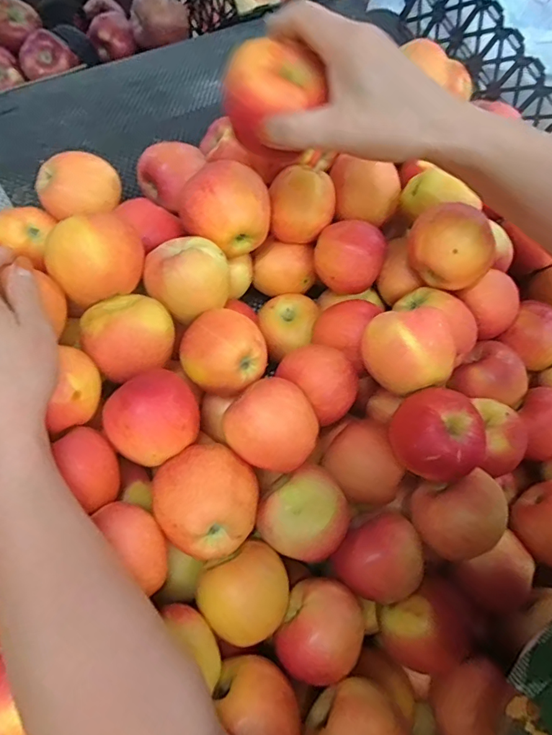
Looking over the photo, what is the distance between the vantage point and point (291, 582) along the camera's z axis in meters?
0.365

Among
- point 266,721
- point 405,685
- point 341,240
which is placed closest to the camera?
point 266,721

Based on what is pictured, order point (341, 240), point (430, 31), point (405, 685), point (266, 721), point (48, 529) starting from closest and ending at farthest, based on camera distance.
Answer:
point (48, 529) < point (266, 721) < point (405, 685) < point (341, 240) < point (430, 31)

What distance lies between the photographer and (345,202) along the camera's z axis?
1.540 feet

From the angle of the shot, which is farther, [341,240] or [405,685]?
[341,240]

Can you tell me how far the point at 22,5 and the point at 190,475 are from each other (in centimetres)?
76.9

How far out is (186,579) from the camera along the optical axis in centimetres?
36.2

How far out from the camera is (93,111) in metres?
0.558

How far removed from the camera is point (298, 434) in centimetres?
34.1

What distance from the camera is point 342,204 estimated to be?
1.544 feet

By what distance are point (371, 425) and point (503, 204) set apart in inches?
7.57

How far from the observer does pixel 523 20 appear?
0.692 m

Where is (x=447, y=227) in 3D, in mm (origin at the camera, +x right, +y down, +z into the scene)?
(141, -115, 394)

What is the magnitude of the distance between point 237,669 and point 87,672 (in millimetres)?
122

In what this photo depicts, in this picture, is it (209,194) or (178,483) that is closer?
(178,483)

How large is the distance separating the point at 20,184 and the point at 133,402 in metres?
0.306

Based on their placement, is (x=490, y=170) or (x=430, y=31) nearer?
(x=490, y=170)

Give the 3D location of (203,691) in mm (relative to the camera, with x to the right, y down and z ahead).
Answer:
(-41, 182, 268)

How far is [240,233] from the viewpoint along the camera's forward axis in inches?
16.36

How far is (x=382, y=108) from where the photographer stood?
0.286 meters

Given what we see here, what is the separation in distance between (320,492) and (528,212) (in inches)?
9.46

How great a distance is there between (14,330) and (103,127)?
0.354 m

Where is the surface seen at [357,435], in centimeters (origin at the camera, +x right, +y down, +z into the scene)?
(6.6, 5.6, 39.0)
